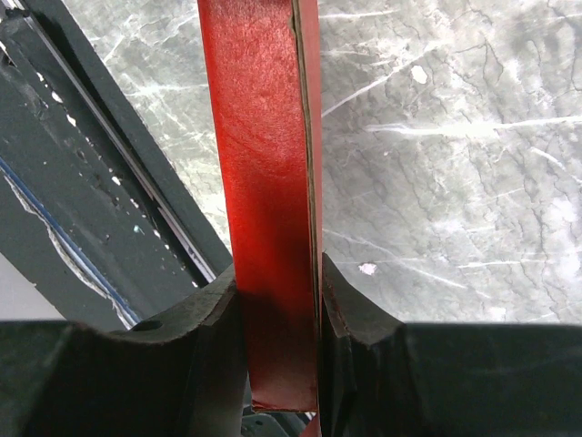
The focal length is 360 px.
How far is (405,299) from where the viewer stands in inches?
8.45

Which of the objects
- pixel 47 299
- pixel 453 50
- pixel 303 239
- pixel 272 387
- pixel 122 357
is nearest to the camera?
pixel 122 357

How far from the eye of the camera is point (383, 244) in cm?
20.0

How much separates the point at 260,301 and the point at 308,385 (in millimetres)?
33

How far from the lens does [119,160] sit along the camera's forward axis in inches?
7.98

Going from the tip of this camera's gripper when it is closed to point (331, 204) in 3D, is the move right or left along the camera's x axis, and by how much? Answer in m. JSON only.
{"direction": "right", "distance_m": 0.024}

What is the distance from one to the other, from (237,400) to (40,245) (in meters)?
0.207

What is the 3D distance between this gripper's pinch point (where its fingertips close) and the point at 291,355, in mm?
48

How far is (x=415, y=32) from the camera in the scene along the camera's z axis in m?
0.151

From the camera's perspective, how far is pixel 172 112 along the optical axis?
7.22 inches

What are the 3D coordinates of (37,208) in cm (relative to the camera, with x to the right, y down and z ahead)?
(-16.3, -0.5, 22.2)

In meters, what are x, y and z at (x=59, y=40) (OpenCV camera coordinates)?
(-0.119, -0.088, 0.177)

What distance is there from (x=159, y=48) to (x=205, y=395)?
162 mm

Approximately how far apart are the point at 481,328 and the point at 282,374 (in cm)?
8.9

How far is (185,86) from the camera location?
176 millimetres

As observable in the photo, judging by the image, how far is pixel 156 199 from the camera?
0.696 ft

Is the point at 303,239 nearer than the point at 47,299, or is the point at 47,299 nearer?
the point at 303,239

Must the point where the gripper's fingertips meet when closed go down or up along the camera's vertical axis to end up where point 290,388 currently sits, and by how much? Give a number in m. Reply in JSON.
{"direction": "down", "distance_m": 0.036}

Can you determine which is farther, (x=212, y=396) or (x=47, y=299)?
(x=47, y=299)

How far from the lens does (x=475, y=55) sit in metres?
0.151

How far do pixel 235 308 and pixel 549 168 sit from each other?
0.161 metres

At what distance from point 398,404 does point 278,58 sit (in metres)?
0.070

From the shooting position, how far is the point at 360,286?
21.5cm

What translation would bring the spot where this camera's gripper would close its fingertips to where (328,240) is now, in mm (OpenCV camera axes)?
(23, -5, 55)

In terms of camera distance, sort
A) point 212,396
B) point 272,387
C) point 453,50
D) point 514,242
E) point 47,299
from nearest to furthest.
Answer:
point 212,396 → point 272,387 → point 453,50 → point 514,242 → point 47,299

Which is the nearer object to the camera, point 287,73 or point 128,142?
point 287,73

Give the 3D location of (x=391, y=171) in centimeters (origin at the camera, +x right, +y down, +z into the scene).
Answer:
(4.7, -2.2, 18.0)
